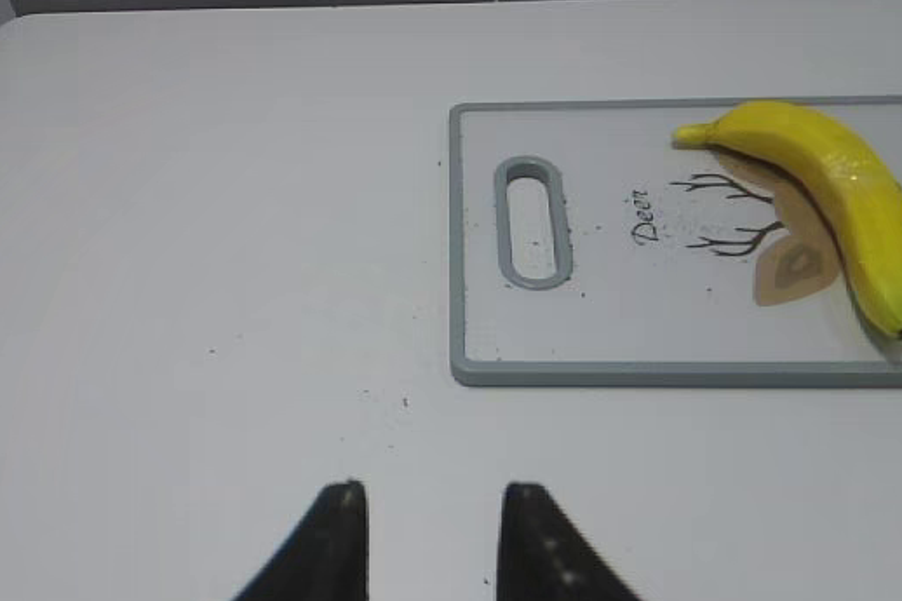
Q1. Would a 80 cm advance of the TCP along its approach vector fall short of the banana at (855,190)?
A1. No

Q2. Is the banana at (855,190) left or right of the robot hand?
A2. It's right for the banana at (855,190).

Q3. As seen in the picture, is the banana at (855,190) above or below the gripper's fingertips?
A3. In the picture, the banana at (855,190) is above the gripper's fingertips.

